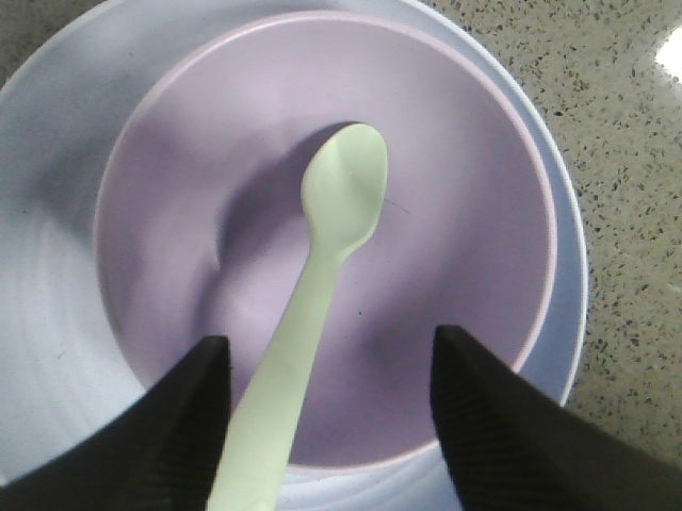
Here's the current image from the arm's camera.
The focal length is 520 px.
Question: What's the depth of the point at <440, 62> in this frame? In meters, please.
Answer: 0.161m

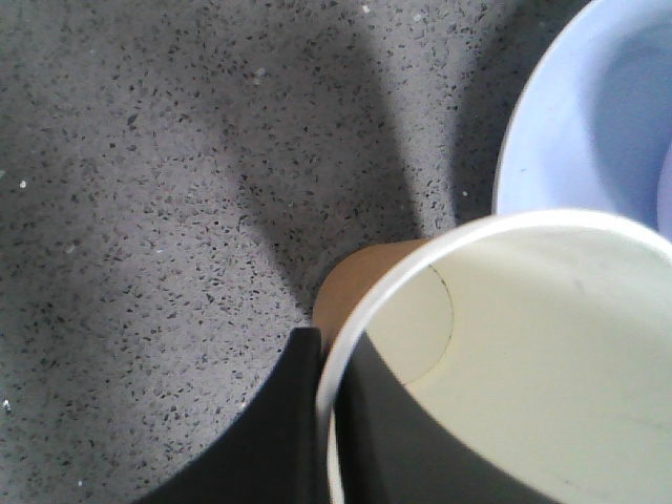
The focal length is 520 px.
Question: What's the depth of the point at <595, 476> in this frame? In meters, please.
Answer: 0.119m

